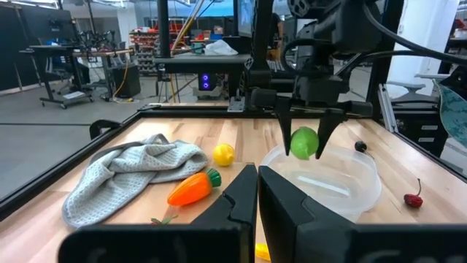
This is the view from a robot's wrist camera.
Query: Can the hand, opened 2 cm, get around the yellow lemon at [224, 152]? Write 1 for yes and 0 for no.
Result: 0
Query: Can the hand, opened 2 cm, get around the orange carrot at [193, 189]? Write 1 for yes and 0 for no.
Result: 0
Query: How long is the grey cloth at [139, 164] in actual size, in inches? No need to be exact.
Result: 9 in
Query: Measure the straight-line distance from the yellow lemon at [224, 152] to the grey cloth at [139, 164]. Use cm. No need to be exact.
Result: 16 cm
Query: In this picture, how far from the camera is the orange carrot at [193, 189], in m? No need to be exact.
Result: 0.36 m
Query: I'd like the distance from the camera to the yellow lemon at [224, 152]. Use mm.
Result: 457 mm
